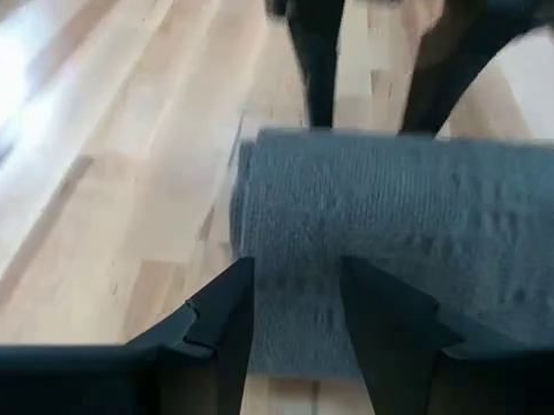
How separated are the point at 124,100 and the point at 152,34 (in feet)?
0.306

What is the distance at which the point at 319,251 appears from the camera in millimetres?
101

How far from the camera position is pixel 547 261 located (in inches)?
3.79

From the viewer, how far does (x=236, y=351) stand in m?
0.072

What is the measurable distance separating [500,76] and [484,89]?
21 millimetres

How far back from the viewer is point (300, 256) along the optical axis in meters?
0.102

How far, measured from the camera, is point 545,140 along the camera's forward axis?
0.218 metres

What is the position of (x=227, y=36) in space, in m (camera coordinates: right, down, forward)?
(-0.040, -0.141, 0.307)

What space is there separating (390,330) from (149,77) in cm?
26.0

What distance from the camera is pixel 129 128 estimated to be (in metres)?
0.238

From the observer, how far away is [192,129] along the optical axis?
0.771ft

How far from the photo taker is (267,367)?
0.376 ft

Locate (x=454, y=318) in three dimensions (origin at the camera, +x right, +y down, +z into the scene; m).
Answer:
(0.032, 0.020, 0.069)

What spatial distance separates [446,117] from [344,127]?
78 millimetres

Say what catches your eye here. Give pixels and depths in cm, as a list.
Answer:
- towel (439, 219): 9.7 cm

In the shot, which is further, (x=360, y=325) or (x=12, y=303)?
(x=12, y=303)

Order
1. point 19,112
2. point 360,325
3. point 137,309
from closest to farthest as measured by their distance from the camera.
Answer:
point 360,325, point 137,309, point 19,112

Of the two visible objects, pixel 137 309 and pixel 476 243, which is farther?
pixel 137 309
